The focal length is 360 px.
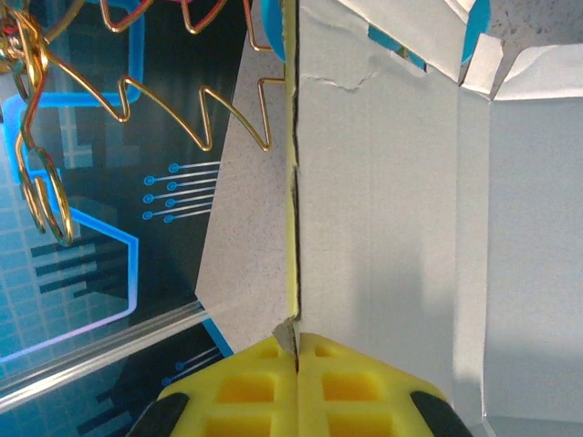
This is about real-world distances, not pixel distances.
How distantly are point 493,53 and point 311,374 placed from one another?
205mm

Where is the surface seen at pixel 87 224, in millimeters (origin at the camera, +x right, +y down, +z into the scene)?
(-316, 10, 549)

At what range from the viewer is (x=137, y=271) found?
685mm

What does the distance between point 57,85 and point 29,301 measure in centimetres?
36.8

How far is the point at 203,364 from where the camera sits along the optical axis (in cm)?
80.8

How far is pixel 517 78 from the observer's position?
202mm

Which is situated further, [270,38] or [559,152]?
[270,38]

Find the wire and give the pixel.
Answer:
(128, 80)

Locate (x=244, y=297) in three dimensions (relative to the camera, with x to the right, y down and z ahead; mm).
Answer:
(-88, 151, 676)

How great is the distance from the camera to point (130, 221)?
23.48 inches

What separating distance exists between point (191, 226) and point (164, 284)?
6.37 inches

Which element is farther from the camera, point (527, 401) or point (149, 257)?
point (149, 257)

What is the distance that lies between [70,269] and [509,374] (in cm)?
61.9

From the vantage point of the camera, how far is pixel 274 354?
0.08m

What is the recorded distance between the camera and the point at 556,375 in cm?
20.7

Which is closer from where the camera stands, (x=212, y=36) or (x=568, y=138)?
(x=568, y=138)

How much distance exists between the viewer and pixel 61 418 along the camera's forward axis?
0.65 metres

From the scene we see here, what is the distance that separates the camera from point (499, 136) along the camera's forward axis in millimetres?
202
